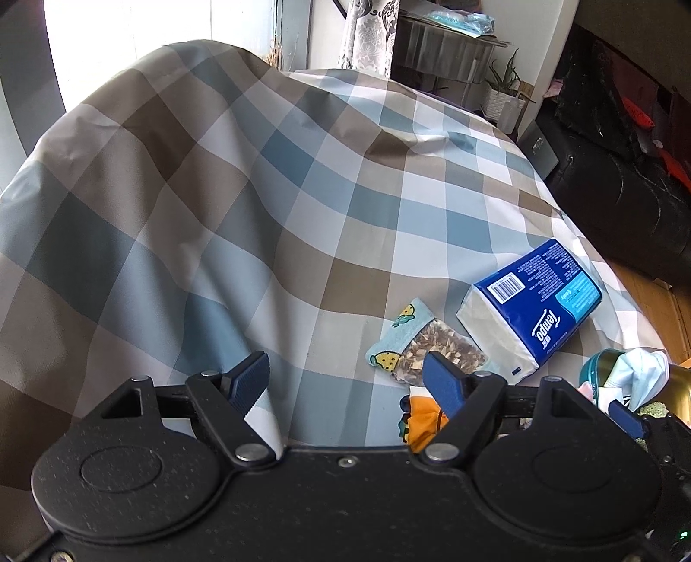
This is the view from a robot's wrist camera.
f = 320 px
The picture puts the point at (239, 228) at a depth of 26.3 centimeters.
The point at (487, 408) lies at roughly 7.4 centimeters from the camera.
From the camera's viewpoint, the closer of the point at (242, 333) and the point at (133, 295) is the point at (133, 295).
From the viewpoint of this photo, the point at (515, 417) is 8.8 centimeters away.
